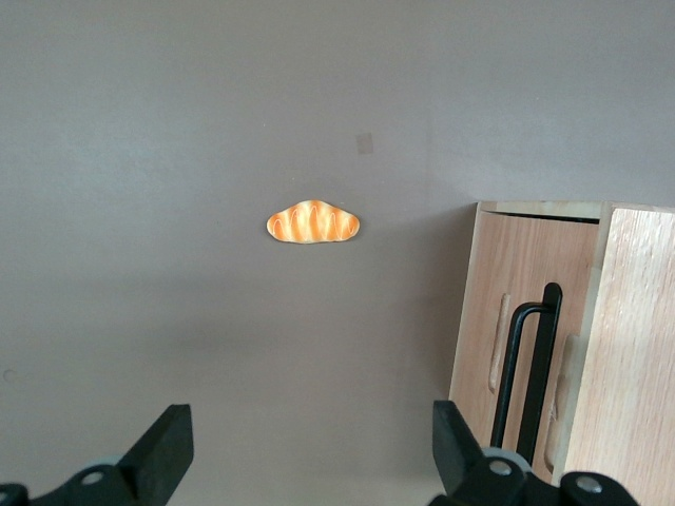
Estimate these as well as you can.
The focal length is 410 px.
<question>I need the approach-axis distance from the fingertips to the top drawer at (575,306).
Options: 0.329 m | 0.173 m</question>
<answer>0.173 m</answer>
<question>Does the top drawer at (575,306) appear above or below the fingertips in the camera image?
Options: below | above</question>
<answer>above</answer>
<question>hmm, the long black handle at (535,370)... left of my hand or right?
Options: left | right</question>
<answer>right</answer>
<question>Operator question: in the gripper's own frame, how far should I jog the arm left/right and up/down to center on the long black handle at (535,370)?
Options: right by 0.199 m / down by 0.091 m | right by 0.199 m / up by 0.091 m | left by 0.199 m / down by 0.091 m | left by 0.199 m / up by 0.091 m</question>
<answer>right by 0.199 m / down by 0.091 m</answer>
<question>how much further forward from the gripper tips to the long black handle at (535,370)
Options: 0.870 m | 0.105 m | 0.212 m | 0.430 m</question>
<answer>0.212 m</answer>
